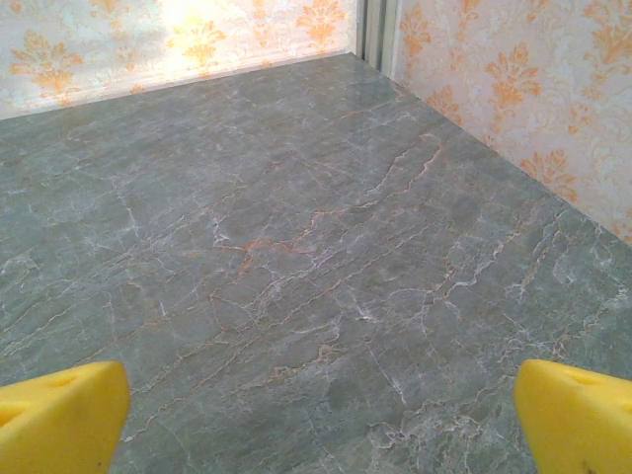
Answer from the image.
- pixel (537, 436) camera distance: 0.09 meters
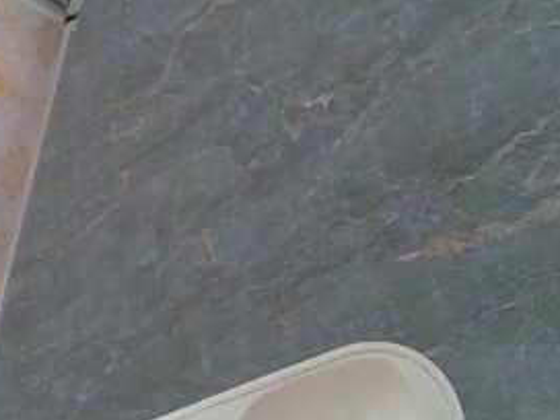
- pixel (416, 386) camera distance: 0.12 meters
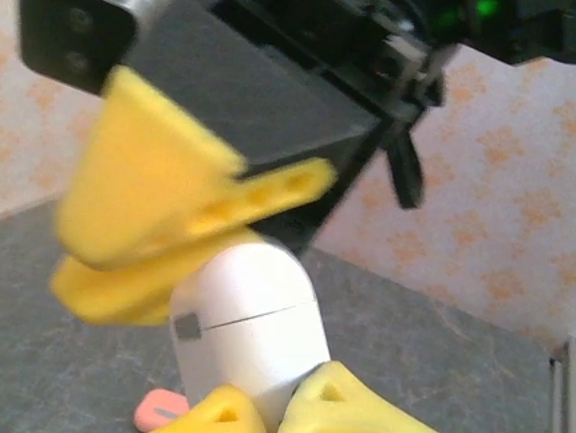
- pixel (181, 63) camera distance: 0.11 meters
